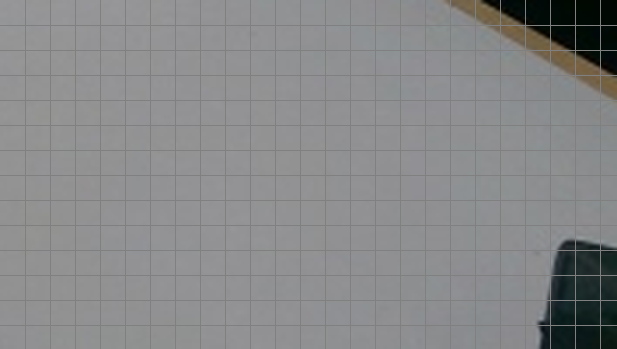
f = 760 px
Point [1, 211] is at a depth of 20.9 centimetres.
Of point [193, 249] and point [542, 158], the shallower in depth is point [193, 249].
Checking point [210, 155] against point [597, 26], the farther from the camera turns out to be point [597, 26].
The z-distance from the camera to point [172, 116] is 28.2 centimetres.
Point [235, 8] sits 37.7 centimetres from the camera.
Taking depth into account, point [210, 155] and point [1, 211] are 8.3 centimetres apart.
